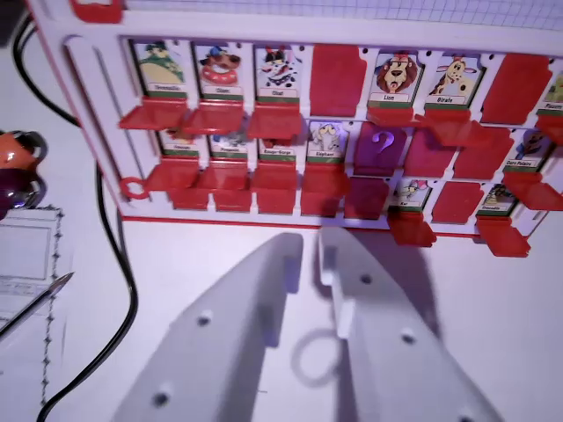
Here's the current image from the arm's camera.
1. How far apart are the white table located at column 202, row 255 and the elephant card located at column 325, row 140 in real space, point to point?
Around 13.1 cm, point to point.
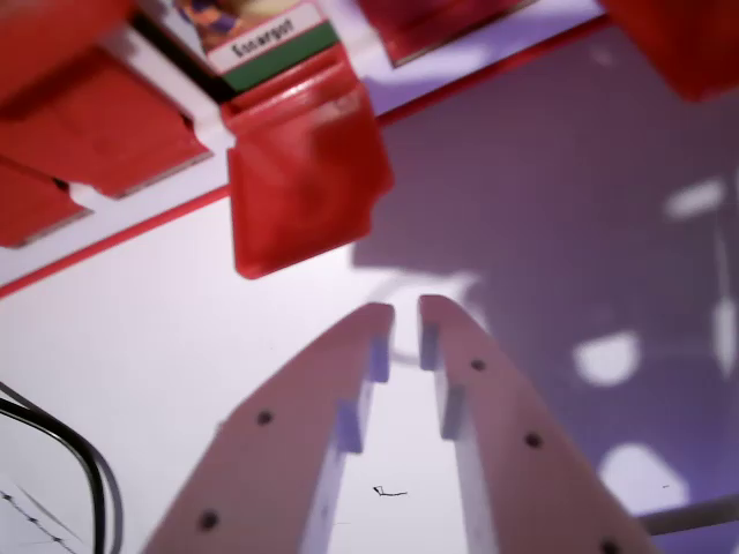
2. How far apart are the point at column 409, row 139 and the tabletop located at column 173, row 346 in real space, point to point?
Around 9.7 cm, point to point.
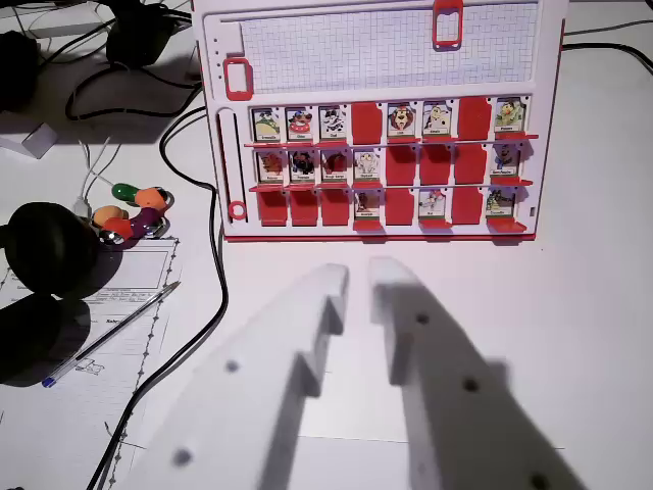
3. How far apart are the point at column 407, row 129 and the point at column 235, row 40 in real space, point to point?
Around 17.1 cm, point to point.
